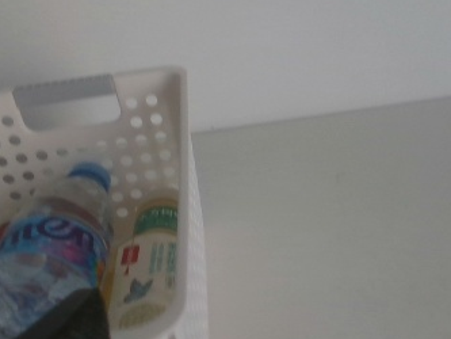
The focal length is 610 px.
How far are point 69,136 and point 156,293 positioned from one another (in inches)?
6.84

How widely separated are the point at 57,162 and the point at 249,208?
16.5cm

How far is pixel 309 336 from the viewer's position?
40.9cm

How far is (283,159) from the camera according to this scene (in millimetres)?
603

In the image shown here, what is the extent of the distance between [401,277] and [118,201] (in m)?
0.237

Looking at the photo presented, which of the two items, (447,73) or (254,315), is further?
(447,73)

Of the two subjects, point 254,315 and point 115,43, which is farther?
point 115,43

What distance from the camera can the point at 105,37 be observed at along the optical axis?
0.605 meters

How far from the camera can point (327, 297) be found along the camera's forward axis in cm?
43.6

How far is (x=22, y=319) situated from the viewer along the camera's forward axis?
362 millimetres

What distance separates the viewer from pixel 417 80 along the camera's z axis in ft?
2.101

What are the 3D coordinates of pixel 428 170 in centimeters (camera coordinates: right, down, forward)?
(18.4, 0.1, 54.5)

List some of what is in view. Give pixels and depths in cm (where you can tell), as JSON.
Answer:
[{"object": "tea bottle", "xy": [146, 267], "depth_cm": 39.0}, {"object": "dustbin", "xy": [164, 138], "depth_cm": 48.8}, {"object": "water bottle", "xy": [35, 267]}]

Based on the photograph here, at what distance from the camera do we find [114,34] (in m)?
0.603

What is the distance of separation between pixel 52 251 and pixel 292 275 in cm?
17.7

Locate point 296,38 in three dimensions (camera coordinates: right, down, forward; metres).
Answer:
(0.072, -0.131, 0.610)

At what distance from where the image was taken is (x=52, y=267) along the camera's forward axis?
1.237ft

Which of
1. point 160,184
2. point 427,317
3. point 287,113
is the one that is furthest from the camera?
point 287,113
